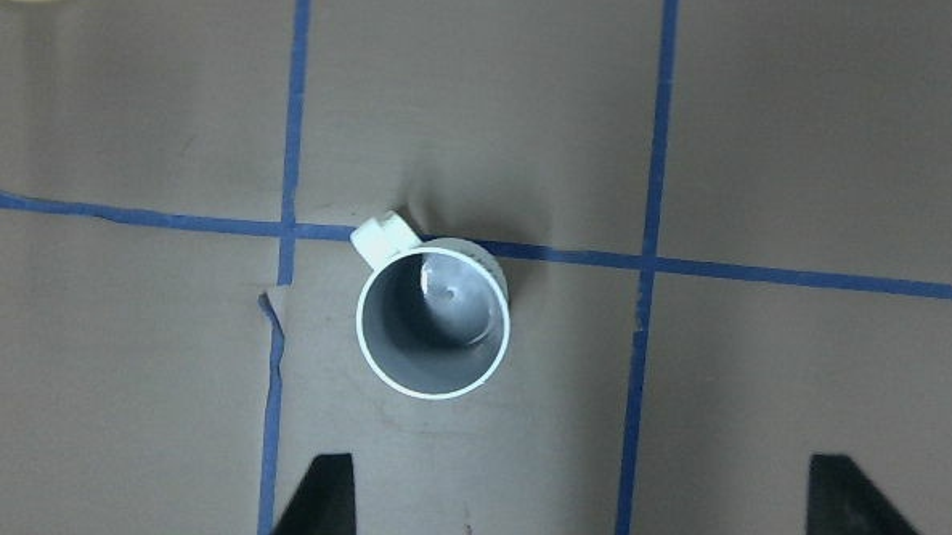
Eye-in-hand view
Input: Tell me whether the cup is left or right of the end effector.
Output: Left!
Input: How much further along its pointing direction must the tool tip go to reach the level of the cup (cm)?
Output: Approximately 33.0 centimetres.
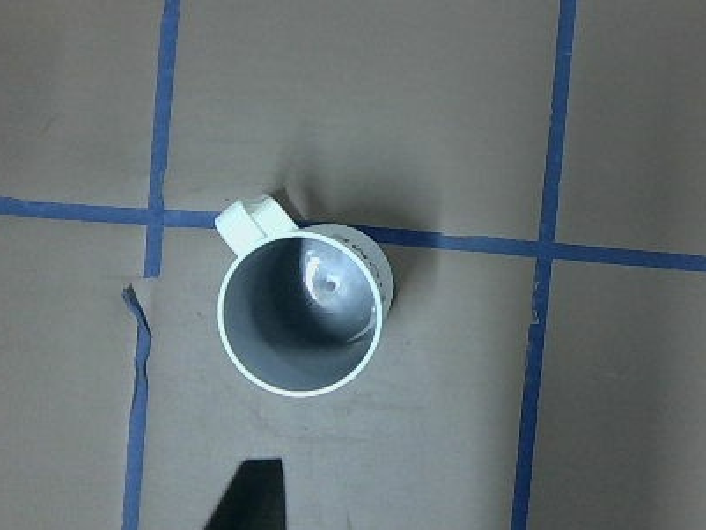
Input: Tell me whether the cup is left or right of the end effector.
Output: Left!
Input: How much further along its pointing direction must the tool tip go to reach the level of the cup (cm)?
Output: Approximately 33.6 centimetres.
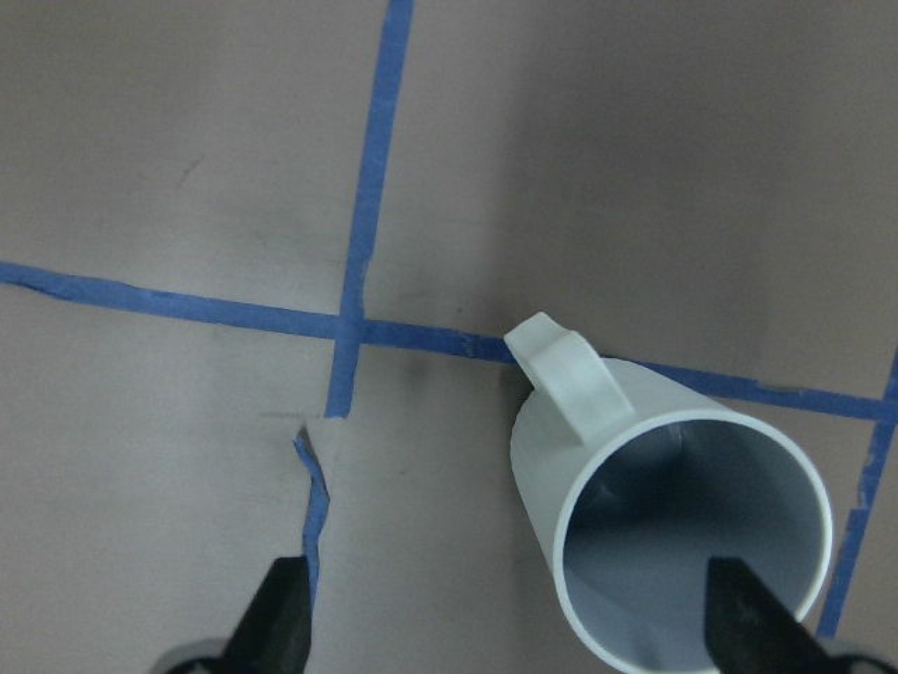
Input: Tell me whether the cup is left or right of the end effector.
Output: Right!
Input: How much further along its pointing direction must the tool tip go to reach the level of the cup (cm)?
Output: Approximately 11.5 centimetres.
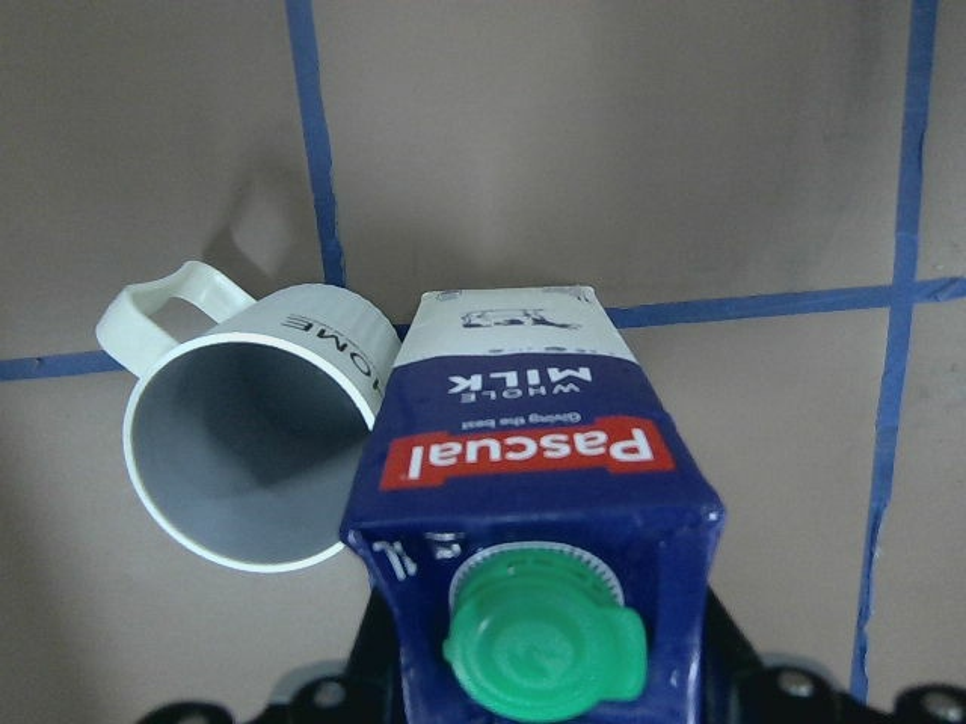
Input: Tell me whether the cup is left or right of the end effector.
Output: Left!
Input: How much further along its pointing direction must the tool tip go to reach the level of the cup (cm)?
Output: Approximately 14.4 centimetres.
